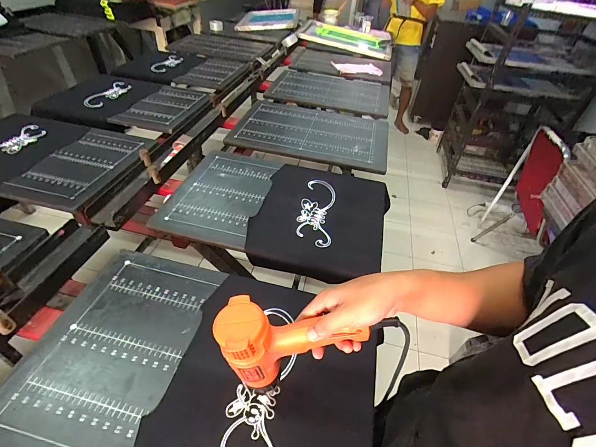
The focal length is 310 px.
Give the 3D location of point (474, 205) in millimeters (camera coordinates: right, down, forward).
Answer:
(1449, -145, 2525)

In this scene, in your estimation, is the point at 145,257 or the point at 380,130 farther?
the point at 380,130

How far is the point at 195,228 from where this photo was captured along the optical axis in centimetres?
80.5

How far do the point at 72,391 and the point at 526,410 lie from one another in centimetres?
62.0

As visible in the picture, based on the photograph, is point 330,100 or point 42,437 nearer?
point 42,437

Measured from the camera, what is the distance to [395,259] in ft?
6.875

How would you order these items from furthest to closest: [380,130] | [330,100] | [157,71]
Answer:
[157,71]
[330,100]
[380,130]

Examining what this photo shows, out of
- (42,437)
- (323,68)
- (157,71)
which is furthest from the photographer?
(323,68)

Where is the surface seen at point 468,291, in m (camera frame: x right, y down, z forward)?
(0.212, 0.084, 0.383)

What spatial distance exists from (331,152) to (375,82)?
101.7 cm

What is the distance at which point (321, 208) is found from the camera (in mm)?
906

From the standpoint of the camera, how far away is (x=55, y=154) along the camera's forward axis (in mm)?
1013

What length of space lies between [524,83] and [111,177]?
2704mm

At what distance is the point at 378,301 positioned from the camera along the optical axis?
1.155 ft

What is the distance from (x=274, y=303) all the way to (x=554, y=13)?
8.548 ft

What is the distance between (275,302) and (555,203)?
879mm

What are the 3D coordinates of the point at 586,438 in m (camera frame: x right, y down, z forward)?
(0.185, 0.138, 0.198)

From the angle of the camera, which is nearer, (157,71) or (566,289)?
(566,289)

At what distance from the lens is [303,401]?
51.6cm

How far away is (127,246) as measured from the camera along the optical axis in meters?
1.954

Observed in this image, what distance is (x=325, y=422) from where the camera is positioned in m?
0.496

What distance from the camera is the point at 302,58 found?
87.28 inches

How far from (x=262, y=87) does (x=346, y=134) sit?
81.1 centimetres
